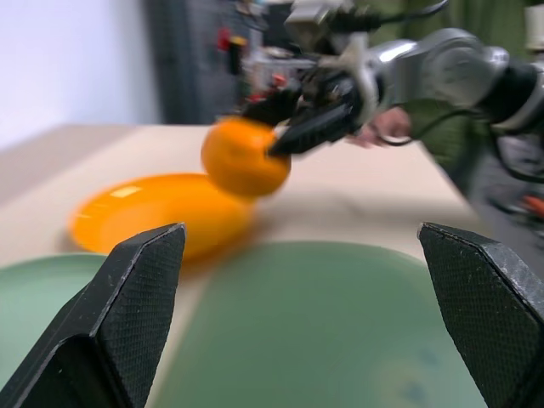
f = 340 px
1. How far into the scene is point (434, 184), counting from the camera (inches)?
Roughly 19 in.
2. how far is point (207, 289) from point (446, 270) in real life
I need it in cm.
Around 23 cm.
